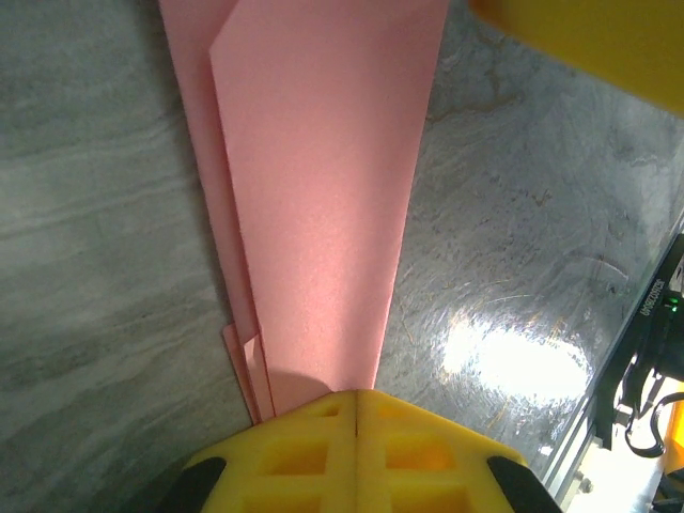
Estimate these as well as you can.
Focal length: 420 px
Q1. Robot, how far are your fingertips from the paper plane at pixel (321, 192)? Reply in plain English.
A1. From the end effector fingertips to the paper plane at pixel (321, 192) it is 0.050 metres.

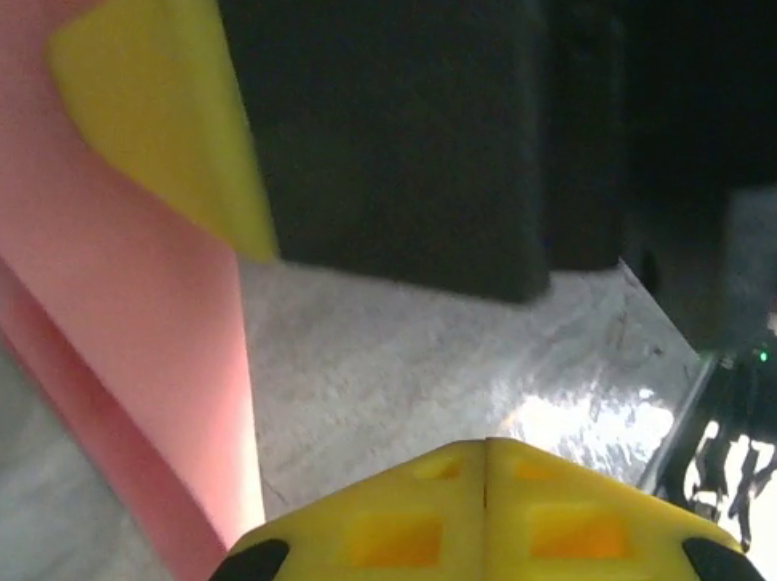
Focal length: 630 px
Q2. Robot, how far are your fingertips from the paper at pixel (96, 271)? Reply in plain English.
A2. From the end effector fingertips to the paper at pixel (96, 271) it is 0.070 metres.

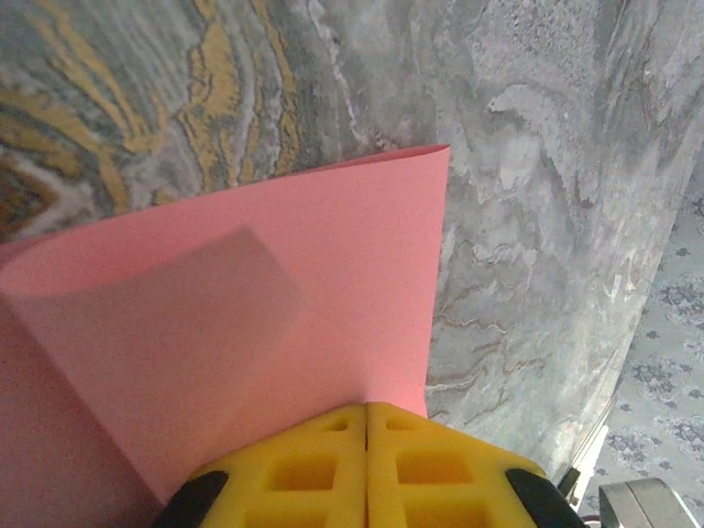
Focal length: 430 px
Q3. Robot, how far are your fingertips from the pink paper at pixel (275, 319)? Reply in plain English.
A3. From the end effector fingertips to the pink paper at pixel (275, 319) it is 0.040 metres.

